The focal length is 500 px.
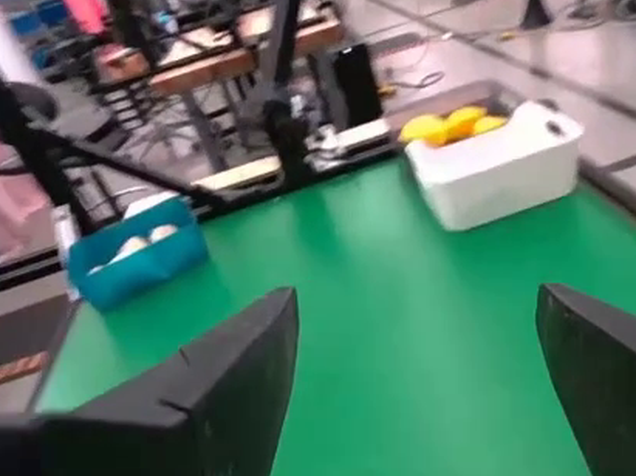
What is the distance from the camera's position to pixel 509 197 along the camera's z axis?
0.606 meters

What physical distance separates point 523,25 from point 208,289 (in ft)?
13.519

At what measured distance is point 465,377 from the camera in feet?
1.492

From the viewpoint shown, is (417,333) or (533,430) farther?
(417,333)

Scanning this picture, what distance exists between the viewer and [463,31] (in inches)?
166.10

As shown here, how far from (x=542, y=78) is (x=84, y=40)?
2551 mm

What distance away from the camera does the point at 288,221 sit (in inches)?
31.13

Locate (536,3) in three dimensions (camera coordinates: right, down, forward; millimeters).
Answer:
(1680, -1806, 3665)

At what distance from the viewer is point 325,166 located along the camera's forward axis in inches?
34.29

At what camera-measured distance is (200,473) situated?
6.5cm

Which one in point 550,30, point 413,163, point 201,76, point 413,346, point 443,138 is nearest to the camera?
point 413,346

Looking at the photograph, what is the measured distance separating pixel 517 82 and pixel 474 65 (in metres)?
0.554

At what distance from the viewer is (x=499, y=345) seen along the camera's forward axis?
0.471m

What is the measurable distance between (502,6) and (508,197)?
15.243ft

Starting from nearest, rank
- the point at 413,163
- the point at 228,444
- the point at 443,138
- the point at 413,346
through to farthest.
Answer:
the point at 228,444 < the point at 413,346 < the point at 413,163 < the point at 443,138

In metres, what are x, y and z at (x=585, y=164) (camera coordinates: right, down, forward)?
(0.355, -0.097, 0.633)

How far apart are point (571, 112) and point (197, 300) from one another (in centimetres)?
251.1

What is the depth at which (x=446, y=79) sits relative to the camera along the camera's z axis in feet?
11.344

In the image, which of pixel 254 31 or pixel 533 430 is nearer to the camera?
pixel 533 430

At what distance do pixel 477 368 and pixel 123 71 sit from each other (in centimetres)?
213.8

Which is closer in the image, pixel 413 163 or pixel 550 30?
pixel 413 163

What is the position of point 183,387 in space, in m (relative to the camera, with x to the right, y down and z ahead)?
(-0.017, 0.019, 0.067)

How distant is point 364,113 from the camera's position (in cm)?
271.7
